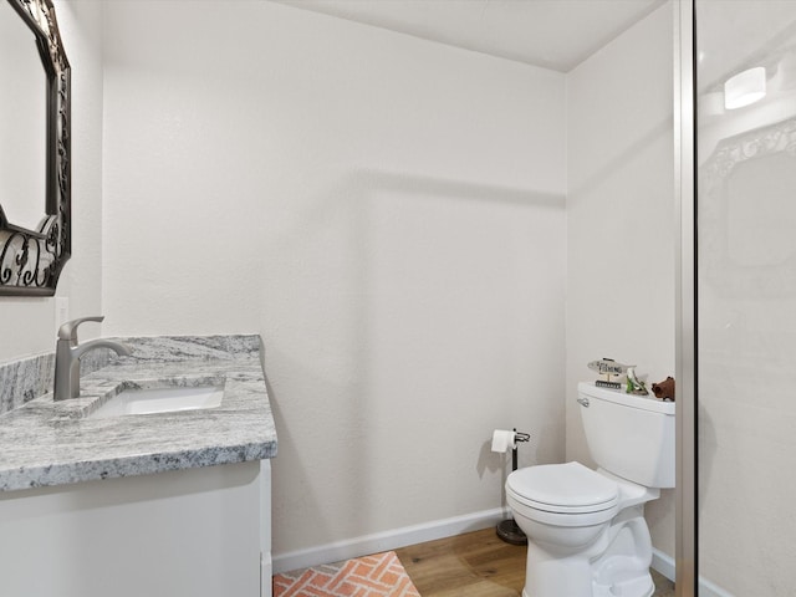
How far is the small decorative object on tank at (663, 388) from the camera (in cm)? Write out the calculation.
Endpoints: (669, 376), (669, 400)
True size ≈ 9.5 cm
Size in pixels = 400 - 376 = 24 px
Focal length ≈ 430 px
Distance from the camera = focal length · true size / size in pixels = 430 · 9.5 / 24 = 170.2 cm
